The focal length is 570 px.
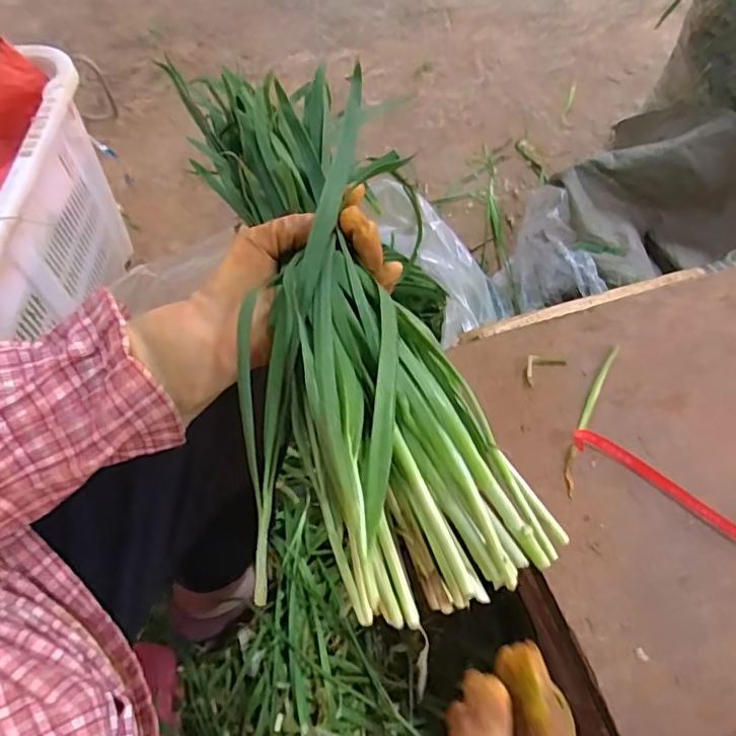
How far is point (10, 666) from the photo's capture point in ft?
1.00

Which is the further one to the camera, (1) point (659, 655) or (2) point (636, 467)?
(2) point (636, 467)

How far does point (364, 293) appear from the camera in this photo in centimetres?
33.6

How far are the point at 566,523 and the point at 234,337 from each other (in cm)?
27.3

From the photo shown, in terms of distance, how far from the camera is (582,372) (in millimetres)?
492

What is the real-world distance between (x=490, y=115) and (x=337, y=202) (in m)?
1.06

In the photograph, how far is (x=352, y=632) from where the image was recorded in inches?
24.40

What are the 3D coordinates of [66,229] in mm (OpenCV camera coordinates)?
(-416, -191, 786)

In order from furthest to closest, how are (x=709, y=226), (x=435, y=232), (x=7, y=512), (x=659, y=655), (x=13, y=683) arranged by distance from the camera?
(x=709, y=226), (x=435, y=232), (x=659, y=655), (x=7, y=512), (x=13, y=683)

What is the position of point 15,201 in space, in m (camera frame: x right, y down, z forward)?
(-0.392, -0.185, 0.633)

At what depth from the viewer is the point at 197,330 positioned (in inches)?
13.96

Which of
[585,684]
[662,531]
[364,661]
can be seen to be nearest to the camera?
[662,531]

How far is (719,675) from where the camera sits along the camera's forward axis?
1.187ft

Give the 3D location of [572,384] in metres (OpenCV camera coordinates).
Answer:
(0.173, 0.014, 0.483)

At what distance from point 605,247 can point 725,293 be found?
1.120 ft

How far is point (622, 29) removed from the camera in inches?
56.48

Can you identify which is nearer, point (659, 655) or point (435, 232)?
point (659, 655)

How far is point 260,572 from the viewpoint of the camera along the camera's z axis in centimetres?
32.9

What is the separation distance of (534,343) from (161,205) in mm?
871

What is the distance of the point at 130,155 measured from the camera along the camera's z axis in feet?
3.65

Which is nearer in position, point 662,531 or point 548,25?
point 662,531

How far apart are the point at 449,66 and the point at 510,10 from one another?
30.6cm

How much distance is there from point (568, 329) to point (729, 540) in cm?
20.7
